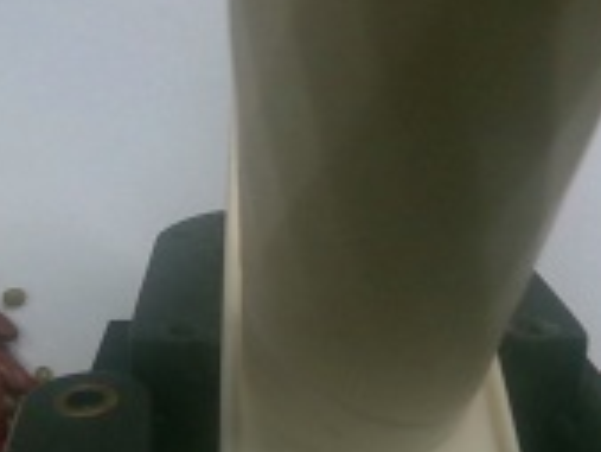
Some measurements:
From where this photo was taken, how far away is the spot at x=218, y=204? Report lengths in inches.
Approximately 8.4 inches.
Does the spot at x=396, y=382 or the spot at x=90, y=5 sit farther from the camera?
The spot at x=90, y=5.
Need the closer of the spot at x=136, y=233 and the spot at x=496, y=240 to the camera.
The spot at x=496, y=240.
